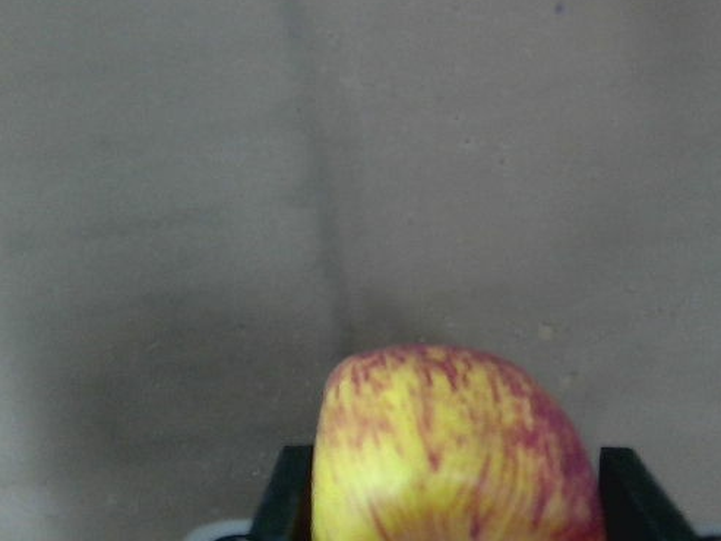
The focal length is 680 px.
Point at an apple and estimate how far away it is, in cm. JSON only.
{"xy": [455, 502], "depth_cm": 11.5}
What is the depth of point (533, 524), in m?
0.116
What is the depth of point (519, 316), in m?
0.167
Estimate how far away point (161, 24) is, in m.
0.157
